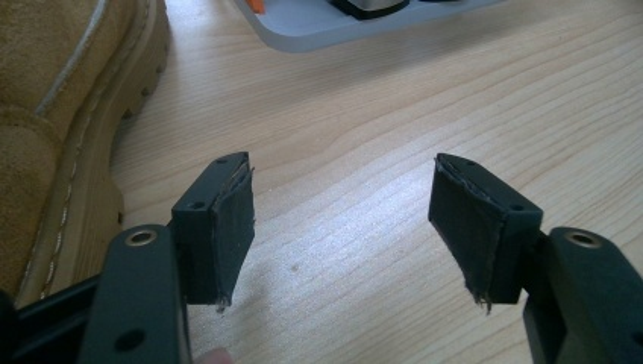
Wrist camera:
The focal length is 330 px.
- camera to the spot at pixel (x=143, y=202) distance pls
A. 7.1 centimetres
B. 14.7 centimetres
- B. 14.7 centimetres
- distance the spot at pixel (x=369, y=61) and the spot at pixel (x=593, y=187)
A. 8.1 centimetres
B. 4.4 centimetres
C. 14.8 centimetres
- C. 14.8 centimetres
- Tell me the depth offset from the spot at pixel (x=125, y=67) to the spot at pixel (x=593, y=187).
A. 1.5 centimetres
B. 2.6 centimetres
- B. 2.6 centimetres
